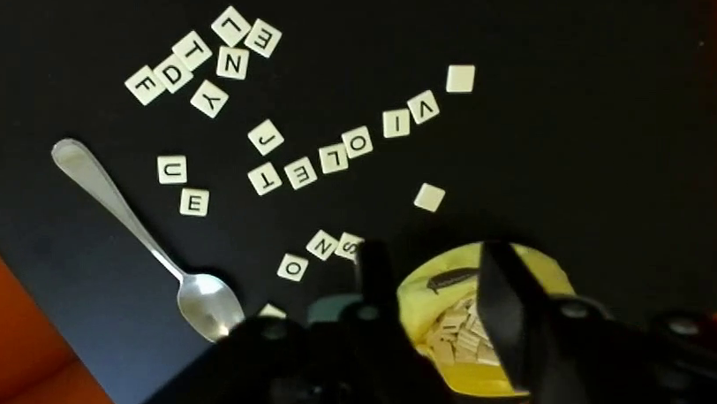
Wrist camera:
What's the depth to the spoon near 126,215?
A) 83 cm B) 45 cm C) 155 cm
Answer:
B) 45 cm
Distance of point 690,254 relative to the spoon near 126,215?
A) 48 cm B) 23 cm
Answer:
A) 48 cm
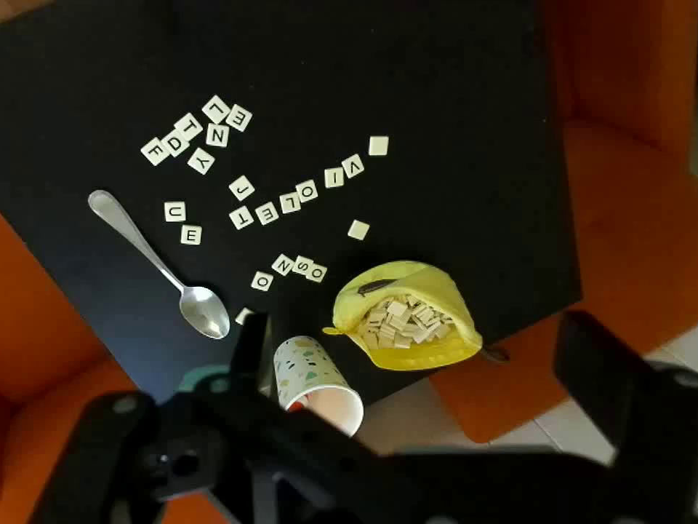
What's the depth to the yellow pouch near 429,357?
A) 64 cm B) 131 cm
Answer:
A) 64 cm
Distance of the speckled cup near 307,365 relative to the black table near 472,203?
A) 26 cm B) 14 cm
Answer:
A) 26 cm
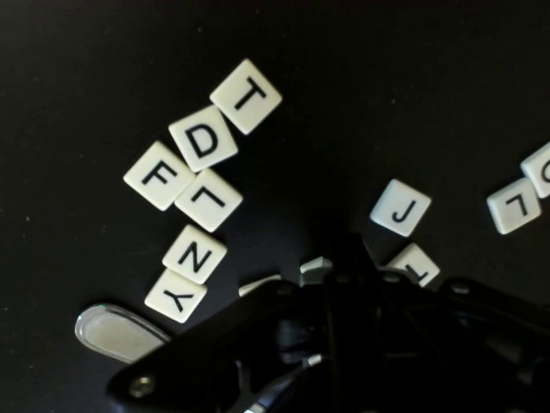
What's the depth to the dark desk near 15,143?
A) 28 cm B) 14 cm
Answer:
B) 14 cm
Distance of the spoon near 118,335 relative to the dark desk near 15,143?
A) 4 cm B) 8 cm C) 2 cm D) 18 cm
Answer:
B) 8 cm
